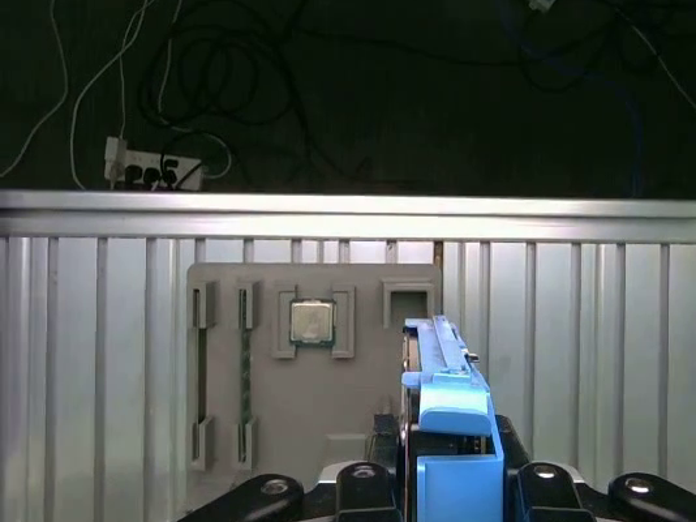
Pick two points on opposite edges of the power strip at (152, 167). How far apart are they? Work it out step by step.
Real size ~ 23.0 cm
Opposite edges: (104, 160), (202, 176)
Apparent size = sqrt((202 - 104)**2 + (176 - 160)**2) = 99 px
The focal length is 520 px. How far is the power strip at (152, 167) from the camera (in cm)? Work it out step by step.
Distance from the camera = focal length * real size / apparent size = 520 * 23.0 / 99 = 120.8 cm
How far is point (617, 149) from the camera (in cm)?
128.6
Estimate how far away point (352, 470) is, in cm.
11.4
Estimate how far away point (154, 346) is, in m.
0.422
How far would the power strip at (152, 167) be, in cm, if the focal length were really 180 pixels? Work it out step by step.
Distance from the camera = focal length * real size / apparent size = 180 * 23.0 / 99 = 41.8 cm
